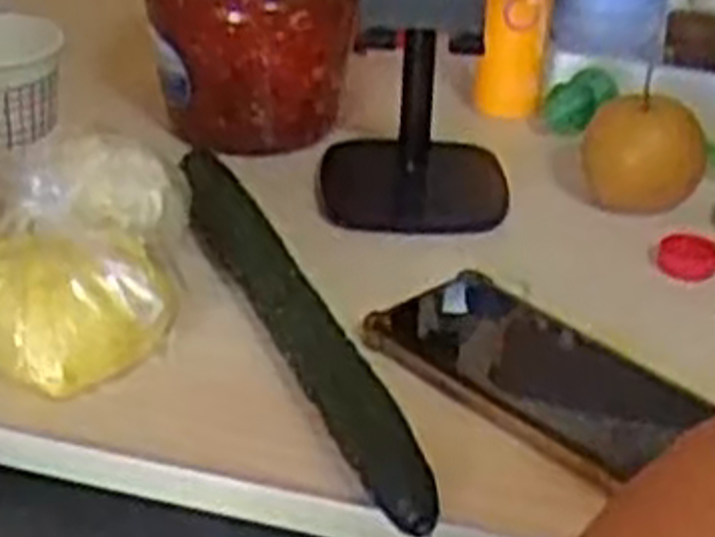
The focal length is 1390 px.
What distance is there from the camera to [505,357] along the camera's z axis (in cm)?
106.2

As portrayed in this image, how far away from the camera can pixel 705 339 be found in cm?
67.1

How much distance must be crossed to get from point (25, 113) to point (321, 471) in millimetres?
294

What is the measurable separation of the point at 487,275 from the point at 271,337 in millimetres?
125

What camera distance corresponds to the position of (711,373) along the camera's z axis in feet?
2.13

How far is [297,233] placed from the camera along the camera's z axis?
74.0cm

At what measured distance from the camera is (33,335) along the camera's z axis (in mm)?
607

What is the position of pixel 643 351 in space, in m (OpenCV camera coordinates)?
(0.138, 0.040, 0.666)

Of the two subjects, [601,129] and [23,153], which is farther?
[601,129]

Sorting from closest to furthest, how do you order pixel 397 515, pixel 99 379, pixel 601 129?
pixel 397 515 → pixel 99 379 → pixel 601 129

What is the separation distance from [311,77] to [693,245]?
0.801 ft

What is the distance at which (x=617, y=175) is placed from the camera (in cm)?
76.4

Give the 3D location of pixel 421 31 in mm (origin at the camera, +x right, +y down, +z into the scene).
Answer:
(34, -127, 743)

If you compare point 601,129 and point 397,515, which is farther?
point 601,129

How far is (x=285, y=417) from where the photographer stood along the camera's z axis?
60.9 cm

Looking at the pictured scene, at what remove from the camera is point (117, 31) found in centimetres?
118.7

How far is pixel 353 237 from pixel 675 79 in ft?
0.95

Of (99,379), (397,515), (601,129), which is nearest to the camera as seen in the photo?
(397,515)

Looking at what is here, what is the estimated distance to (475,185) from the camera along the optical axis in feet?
2.62

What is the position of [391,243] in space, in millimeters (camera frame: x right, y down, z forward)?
(18, -13, 744)

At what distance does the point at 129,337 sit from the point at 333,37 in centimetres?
27.2

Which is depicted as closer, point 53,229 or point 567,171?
point 53,229
